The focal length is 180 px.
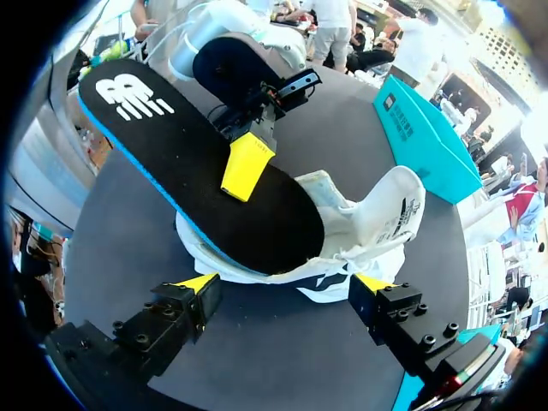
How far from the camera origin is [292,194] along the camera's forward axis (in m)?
0.157

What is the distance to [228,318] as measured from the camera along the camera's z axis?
181mm

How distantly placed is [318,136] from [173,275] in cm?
35.3

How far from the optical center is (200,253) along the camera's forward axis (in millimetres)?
126

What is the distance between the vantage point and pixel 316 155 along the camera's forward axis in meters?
0.321

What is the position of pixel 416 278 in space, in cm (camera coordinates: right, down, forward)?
(25.0, 13.1, 26.2)

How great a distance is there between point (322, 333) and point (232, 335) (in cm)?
11.6

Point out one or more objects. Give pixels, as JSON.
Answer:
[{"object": "shoe", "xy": [378, 223]}]

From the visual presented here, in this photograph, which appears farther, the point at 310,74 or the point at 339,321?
the point at 339,321

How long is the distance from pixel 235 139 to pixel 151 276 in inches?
8.06

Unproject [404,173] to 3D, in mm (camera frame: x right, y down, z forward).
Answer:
(89, -28, 112)

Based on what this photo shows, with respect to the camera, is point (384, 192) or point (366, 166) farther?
point (366, 166)

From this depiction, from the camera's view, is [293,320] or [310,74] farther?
[293,320]

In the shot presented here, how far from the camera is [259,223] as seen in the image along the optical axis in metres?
0.124

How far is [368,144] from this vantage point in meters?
0.384

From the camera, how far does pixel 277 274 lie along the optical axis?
0.403 feet

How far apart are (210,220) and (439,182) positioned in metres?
0.506

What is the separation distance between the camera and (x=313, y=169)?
1.001 ft
